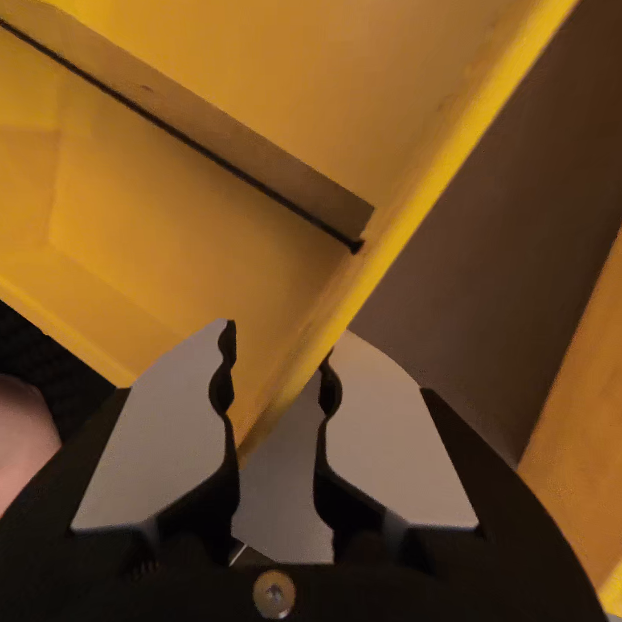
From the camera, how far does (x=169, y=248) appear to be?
0.207 m

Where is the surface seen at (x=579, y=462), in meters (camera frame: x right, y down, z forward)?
(0.085, 0.049, 0.119)

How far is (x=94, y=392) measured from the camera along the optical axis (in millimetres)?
261

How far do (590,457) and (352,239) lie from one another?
9.7cm

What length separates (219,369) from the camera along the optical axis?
98 millimetres

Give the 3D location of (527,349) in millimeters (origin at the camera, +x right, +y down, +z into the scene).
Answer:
(97, 19, 173)

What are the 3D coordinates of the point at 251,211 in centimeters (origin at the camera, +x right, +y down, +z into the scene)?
(-3.2, -5.0, 18.7)

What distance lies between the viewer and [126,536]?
5.5 cm

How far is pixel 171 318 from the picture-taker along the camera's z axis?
8.69 inches

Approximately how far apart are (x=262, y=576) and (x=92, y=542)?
3.0 centimetres

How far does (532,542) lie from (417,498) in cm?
1.9

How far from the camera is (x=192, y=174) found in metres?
0.190

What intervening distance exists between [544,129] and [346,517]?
6.09 inches

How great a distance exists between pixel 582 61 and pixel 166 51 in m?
0.168

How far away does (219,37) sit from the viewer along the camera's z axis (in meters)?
0.168

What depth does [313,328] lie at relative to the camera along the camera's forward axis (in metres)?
0.114

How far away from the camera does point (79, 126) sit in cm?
20.0

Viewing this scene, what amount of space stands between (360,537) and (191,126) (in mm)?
133
